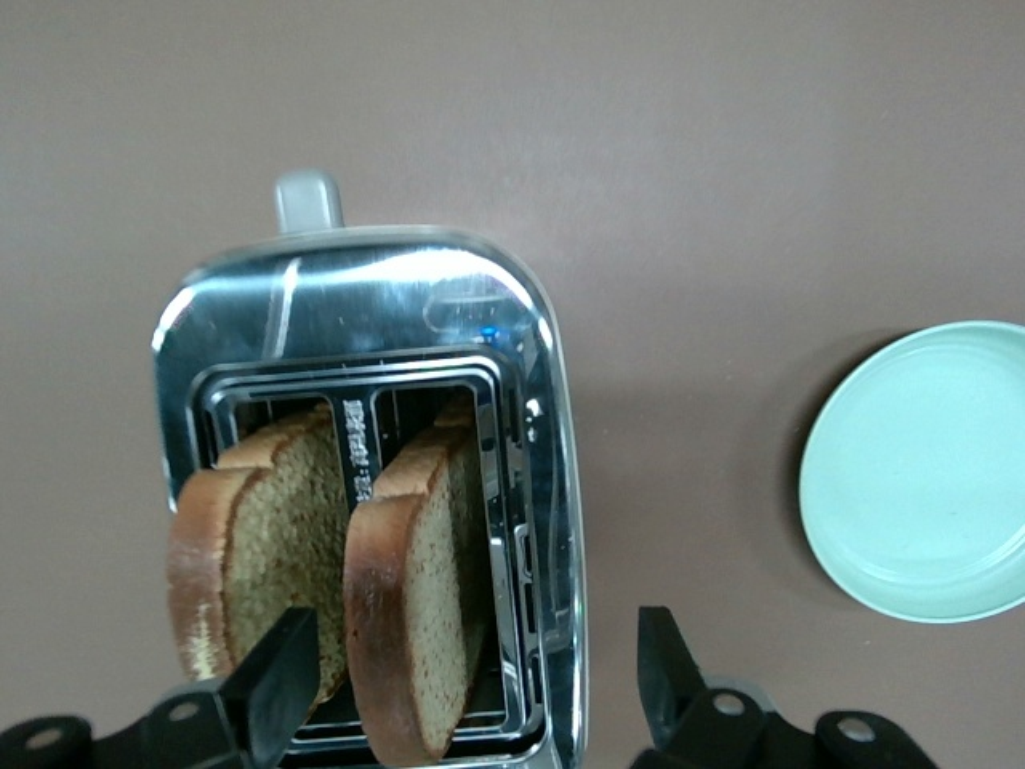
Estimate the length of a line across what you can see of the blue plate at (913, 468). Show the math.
Physical size: about 19.0 cm
Edge pixels: (912, 335), (912, 619)
Size in the image = 619 - 335 = 284 px
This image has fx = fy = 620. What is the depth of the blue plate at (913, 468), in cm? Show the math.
Distance = focal length * physical size / size in the image = 620 * 19.0 / 284 = 41.5 cm
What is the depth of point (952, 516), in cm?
41.1
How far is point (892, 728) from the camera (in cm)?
9.9
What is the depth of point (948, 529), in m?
0.413
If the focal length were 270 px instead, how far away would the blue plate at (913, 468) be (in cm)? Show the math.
Distance = focal length * physical size / size in the image = 270 * 19.0 / 284 = 18.1 cm
